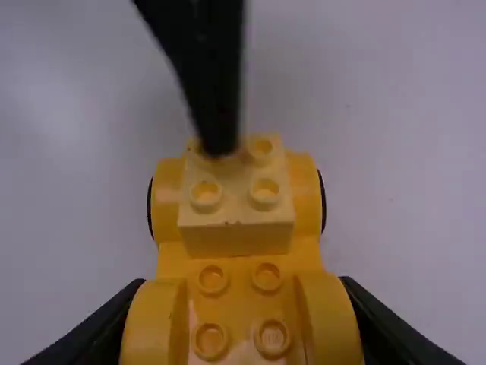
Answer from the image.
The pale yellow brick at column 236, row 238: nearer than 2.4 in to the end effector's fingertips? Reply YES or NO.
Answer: YES
